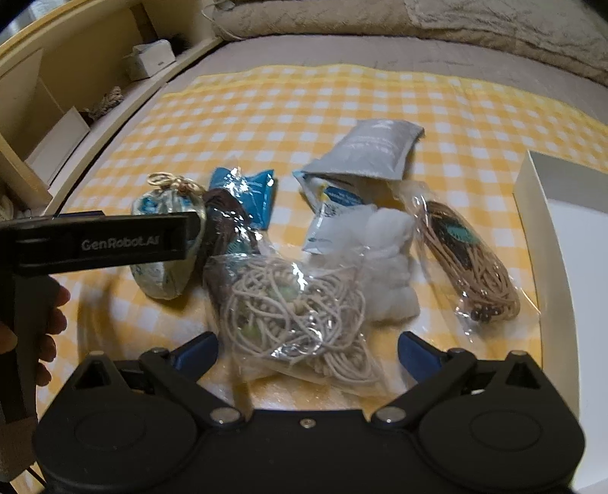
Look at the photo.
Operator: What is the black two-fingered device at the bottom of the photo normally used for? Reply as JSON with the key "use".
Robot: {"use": "gripping and picking up objects"}
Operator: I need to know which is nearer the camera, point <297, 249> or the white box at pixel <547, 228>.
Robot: the white box at pixel <547, 228>
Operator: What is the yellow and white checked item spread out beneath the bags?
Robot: A checked cloth
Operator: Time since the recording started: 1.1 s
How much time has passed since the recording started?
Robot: 1.1 seconds have passed since the recording started.
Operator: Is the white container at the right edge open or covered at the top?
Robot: The white container is open at the top.
